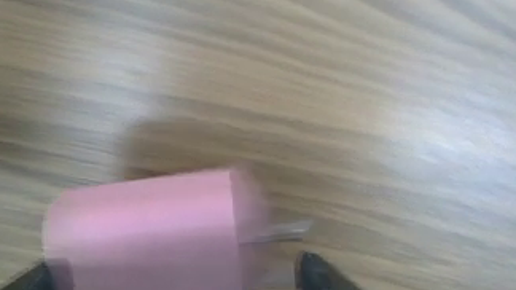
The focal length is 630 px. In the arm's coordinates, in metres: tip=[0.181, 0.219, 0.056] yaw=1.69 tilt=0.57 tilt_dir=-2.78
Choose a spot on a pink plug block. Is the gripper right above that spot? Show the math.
Pink plug block: pixel (153, 257)
Spot straight below the gripper: (181, 270)
Offset right in the image: about -0.004 m
Offset up in the image: about 0.007 m
Image right, in the arm's axes = (cos(yaw), sin(yaw)) = (cos(1.69), sin(1.69)) = (-0.119, 0.993)
Image up, in the arm's axes = (-sin(yaw), cos(yaw)) = (-0.993, -0.119)
Move = offset right * image right + offset up * image up = -0.004 * (-0.119, 0.993) + 0.007 * (-0.993, -0.119) = (-0.006, -0.005) m
Goal = tip + move = (0.181, 0.219) + (-0.006, -0.005) = (0.175, 0.214) m
Distance to move = sqrt((-0.006)^2 + (-0.005)^2) = 0.008 m
Lined up (within 0.02 m)? 0.008 < 0.02, so yes
